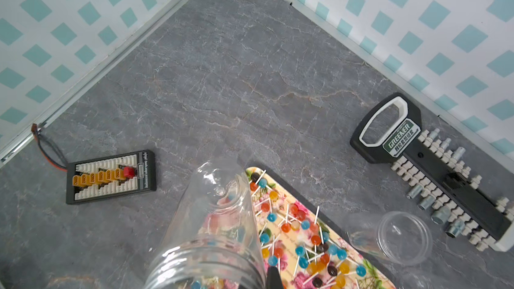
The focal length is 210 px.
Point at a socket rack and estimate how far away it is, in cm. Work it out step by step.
Pixel: (429, 165)
Edge pixels: (418, 203), (462, 155)
Size in the image = √((462 − 418)² + (203 − 155)²) = 65 px
Real size ≈ 11.1 cm
Depth = focal length × real size / size in the image = 210 × 11.1 / 65 = 35.9 cm
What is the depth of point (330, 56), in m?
0.407
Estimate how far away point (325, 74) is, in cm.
39.9
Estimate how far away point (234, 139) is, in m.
0.373
